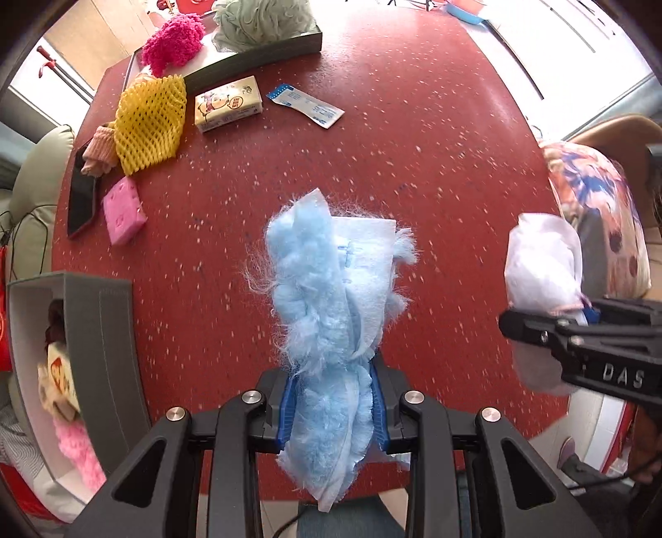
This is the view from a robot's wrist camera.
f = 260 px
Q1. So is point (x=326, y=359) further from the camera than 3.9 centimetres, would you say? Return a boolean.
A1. true

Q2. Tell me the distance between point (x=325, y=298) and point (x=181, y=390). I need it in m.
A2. They're about 0.222 metres apart.

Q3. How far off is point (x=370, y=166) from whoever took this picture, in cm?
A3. Roughly 23.4 centimetres.

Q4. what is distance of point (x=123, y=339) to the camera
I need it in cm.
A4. 19.1 centimetres or so.

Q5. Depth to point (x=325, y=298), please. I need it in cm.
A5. About 8.9 centimetres from the camera.

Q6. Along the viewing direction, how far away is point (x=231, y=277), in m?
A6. 0.221 metres.

